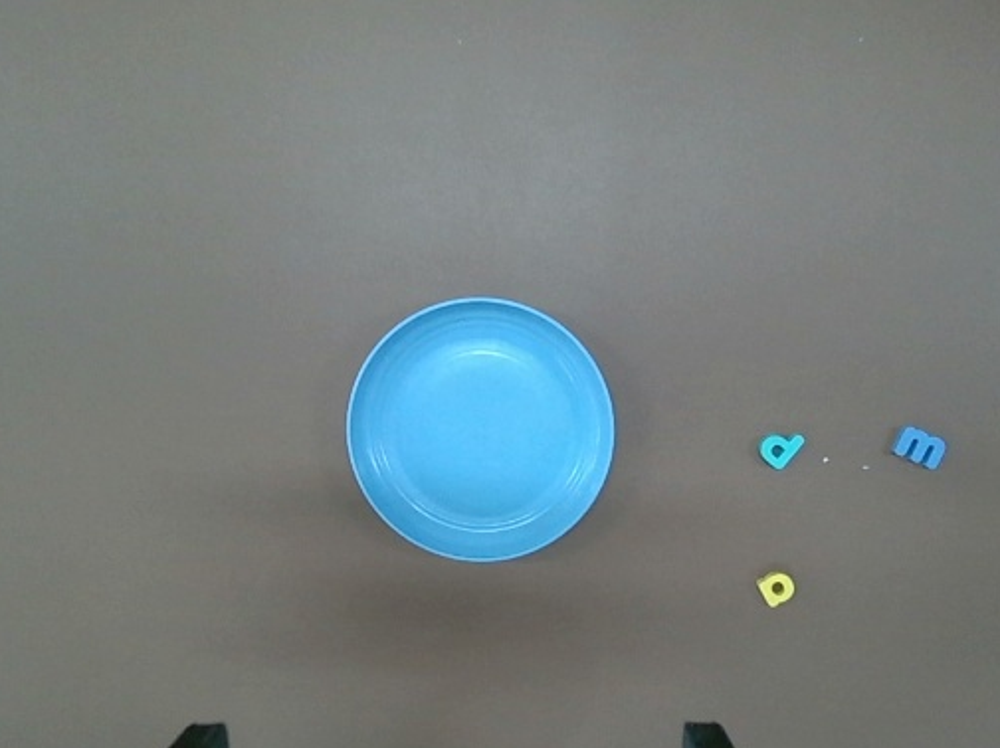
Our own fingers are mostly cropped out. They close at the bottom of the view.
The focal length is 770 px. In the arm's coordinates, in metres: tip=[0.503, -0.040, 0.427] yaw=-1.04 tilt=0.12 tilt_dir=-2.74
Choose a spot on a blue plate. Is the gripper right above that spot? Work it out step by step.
Blue plate: at (482, 422)
Where the gripper would land: (501, 414)
Gap right in the image ≈ -0.015 m
Gap up in the image ≈ -0.006 m
Image right, in the arm's axes = (cos(yaw), sin(yaw)) = (cos(-1.04), sin(-1.04)) = (0.506, -0.862)
Image up, in the arm's axes = (-sin(yaw), cos(yaw)) = (0.862, 0.506)
Move = gap right × image right + gap up × image up = -0.015 × (0.506, -0.862) + (-0.006) × (0.862, 0.506) = (-0.013, 0.010) m
New position = tip + move = (0.503, -0.040) + (-0.013, 0.010) = (0.490, -0.030) m
Distance to move = √((-0.013)² + 0.010²) = 0.016 m
Lined up (within 0.02 m)? 0.016 < 0.02, so yes
